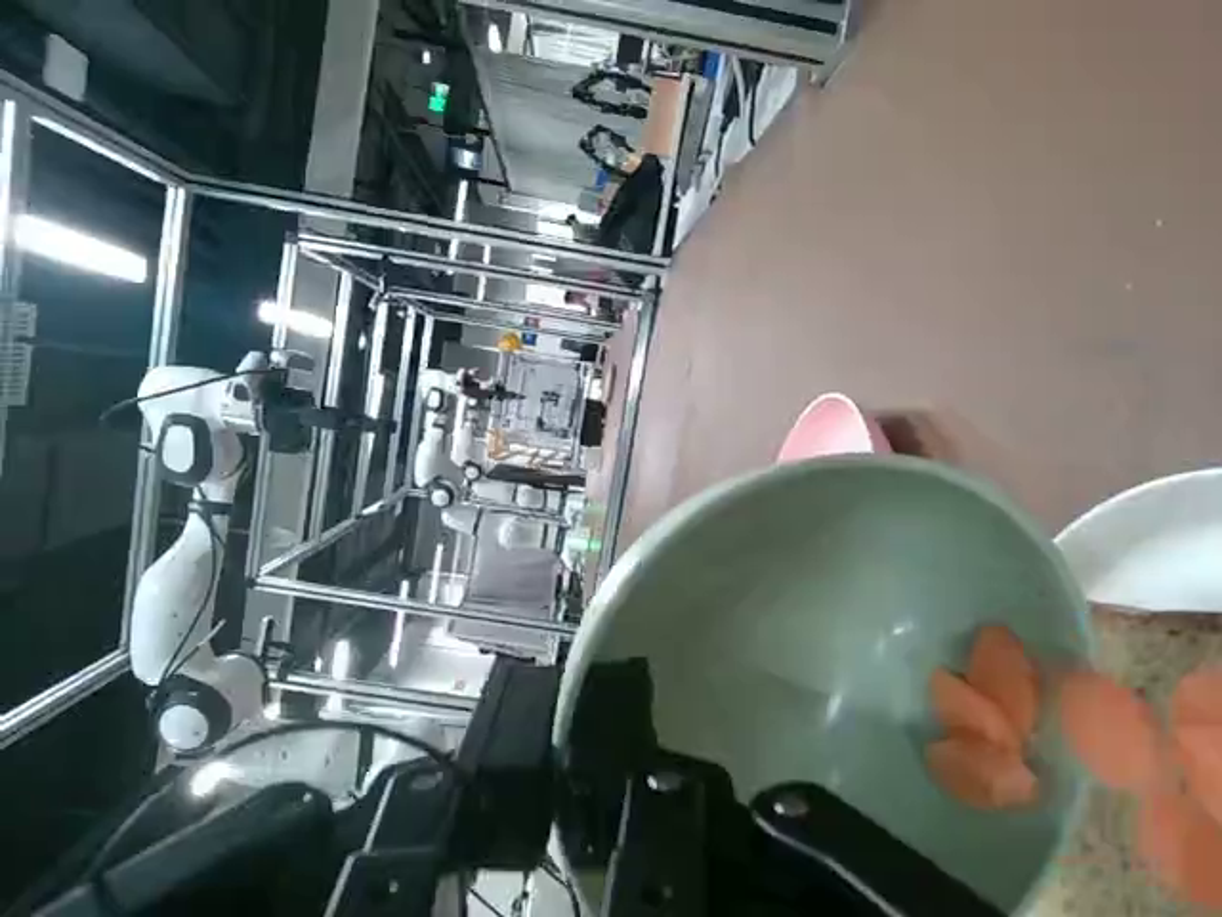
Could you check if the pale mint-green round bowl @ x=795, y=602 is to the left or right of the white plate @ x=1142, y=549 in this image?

left

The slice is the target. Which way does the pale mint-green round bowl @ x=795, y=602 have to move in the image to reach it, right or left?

right

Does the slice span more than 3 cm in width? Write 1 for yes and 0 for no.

0

